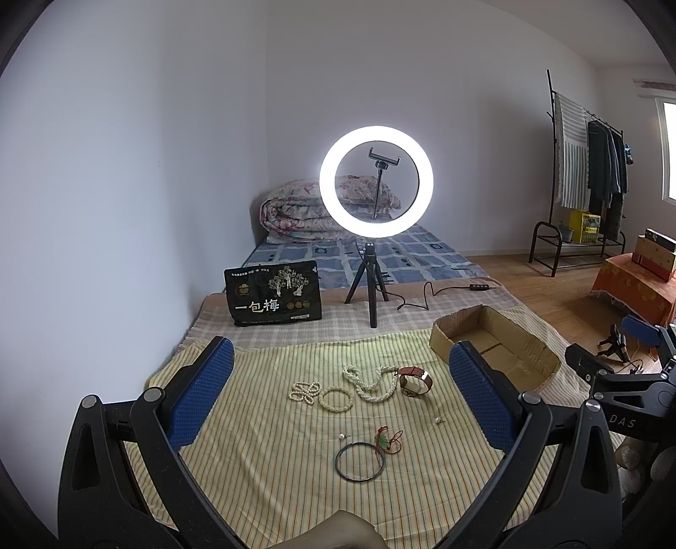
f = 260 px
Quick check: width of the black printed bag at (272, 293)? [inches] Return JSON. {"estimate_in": 5.8}
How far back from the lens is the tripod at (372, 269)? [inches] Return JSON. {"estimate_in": 25.0}
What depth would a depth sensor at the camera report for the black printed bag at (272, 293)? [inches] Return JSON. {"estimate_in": 24.5}
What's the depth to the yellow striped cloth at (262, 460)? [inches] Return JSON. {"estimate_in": 11.3}
